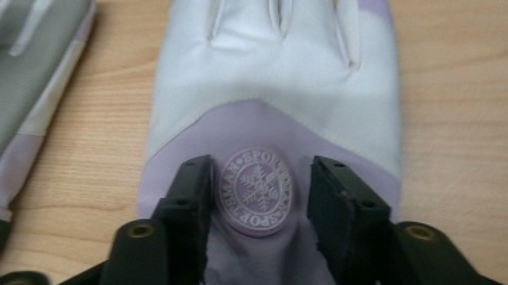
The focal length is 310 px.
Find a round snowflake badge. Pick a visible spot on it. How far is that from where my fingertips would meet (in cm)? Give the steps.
Where the fingertips would meet: pixel (255, 186), depth ≈ 11.2 cm
Round snowflake badge: pixel (257, 191), depth ≈ 9.5 cm
Ahead = object depth − fingertip depth = 9.5 − 11.2 = -1.7 cm
Right of the fingertips ≈ -0.1 cm
Down from the fingertips ≈ 0.1 cm
Straight-line distance = √(ahead² + right² + down²) = √((-1.7)² + (-0.1)² + 0.1²) = 1.7 cm
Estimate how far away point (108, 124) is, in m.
0.168
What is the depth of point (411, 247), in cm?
6.2
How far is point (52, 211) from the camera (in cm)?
15.5
